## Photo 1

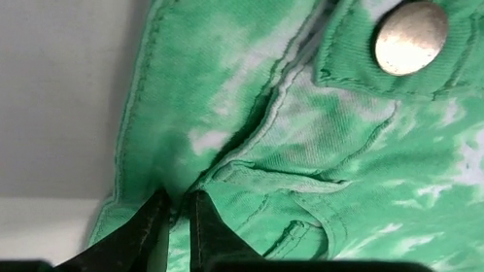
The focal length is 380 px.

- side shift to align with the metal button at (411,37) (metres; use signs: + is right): +0.074
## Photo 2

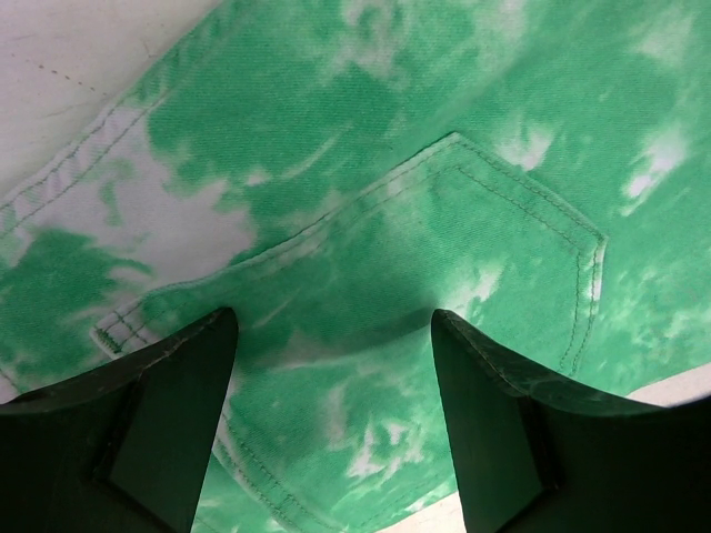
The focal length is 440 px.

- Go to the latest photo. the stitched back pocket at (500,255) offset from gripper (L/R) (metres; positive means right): +0.059
